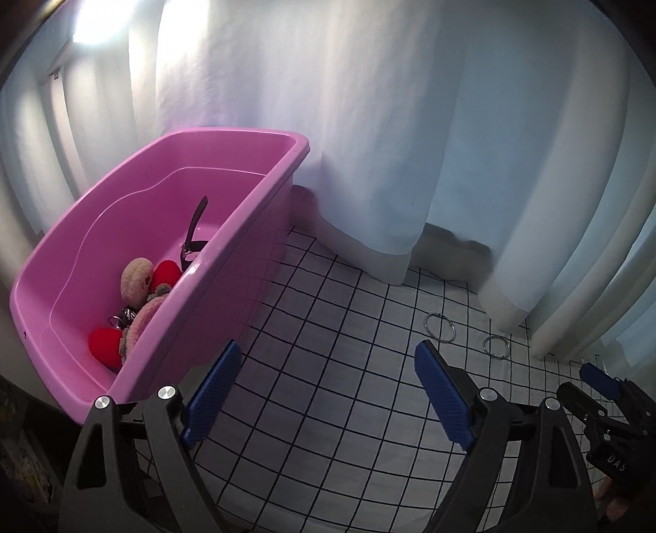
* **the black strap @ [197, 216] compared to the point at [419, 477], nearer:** The point at [419, 477]
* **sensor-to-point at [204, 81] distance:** 9.3 inches
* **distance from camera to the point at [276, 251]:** 13.4 inches
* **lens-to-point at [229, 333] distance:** 9.7 inches
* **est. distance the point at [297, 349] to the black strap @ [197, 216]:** 8.3 inches
